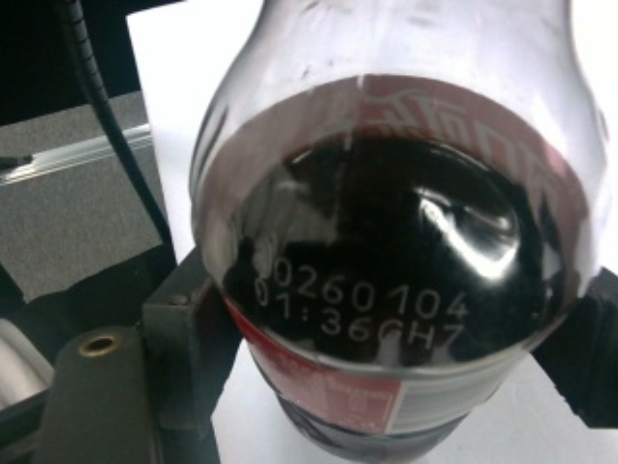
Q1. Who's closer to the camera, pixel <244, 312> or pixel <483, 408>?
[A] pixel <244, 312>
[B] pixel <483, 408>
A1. A

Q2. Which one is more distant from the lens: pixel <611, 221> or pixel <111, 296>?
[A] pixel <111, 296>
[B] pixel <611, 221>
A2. A

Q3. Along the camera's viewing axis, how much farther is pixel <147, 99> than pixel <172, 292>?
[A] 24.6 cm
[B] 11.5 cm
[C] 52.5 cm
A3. A

